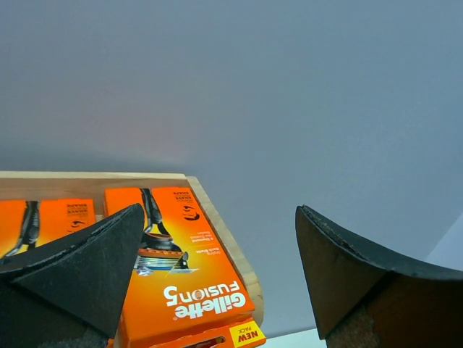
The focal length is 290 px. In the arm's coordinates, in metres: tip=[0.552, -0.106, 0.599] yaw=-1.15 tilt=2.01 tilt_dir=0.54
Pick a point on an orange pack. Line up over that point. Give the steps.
Orange pack: pixel (187, 293)
Spot straight below the gripper: (181, 338)
Error right in the picture: about -0.002 m
Error up in the picture: about 0.034 m
Picture right, in the arm's axes = (cos(yaw), sin(yaw)) = (cos(-1.15), sin(-1.15)) = (0.408, -0.913)
Picture up, in the arm's axes = (-sin(yaw), cos(yaw)) = (0.913, 0.408)
Move = error right * picture right + error up * picture up = -0.002 * (0.408, -0.913) + 0.034 * (0.913, 0.408) = (0.030, 0.016) m
New position = tip + move = (0.552, -0.106) + (0.030, 0.016) = (0.582, -0.090) m
Distance to move = sqrt(0.030^2 + 0.016^2) = 0.034 m
Lined up before moving (within 0.02 m)? 0.034 >= 0.02, so no
